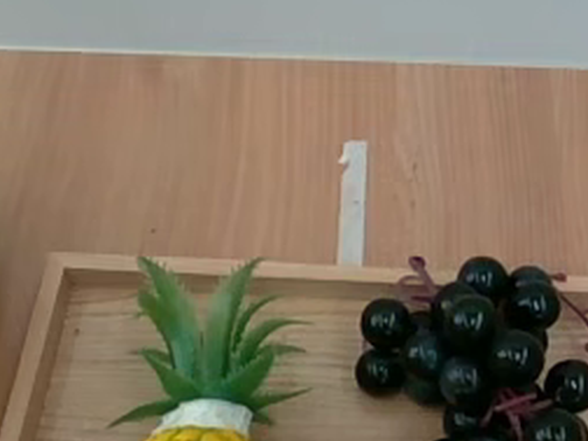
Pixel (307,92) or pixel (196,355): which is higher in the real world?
pixel (196,355)
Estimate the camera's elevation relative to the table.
approx. 351 millimeters
